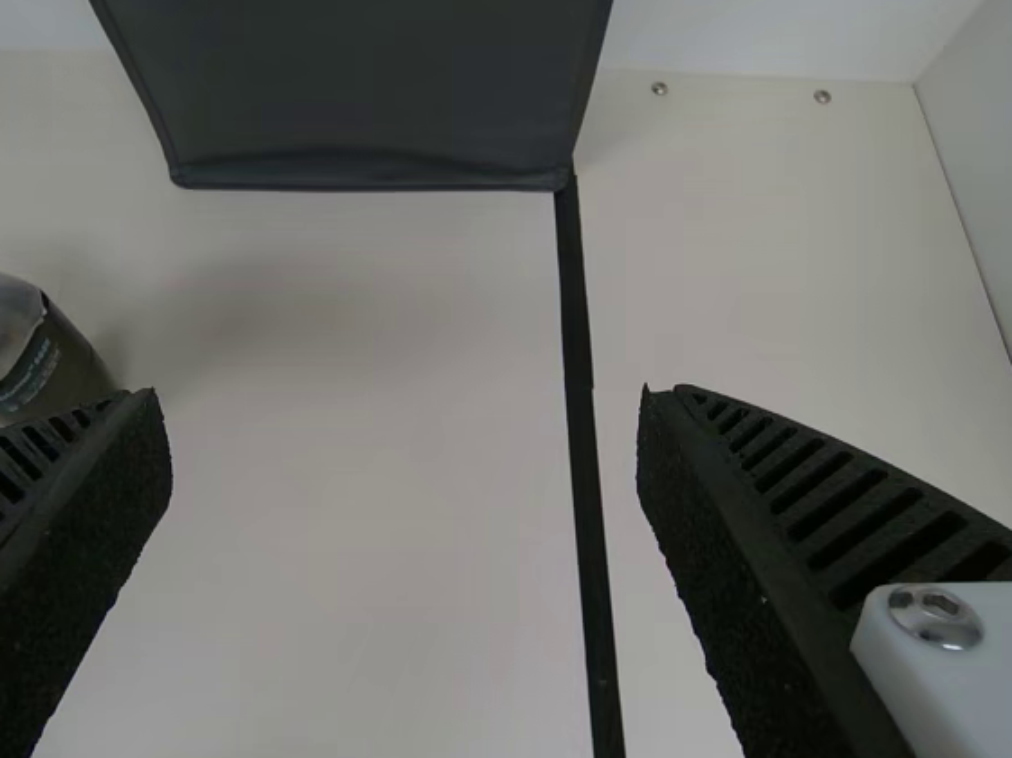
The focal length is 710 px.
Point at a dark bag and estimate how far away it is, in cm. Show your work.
Location: (294, 56)
Endpoints: (121, 59), (596, 59)
Size in pixels = 596 - 121 = 475 px
Real size ≈ 28.9 cm
Distance from the camera = focal length * real size / size in pixels = 710 * 28.9 / 475 = 43.2 cm
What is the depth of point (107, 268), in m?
0.494
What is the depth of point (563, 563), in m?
0.423
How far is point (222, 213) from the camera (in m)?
0.518
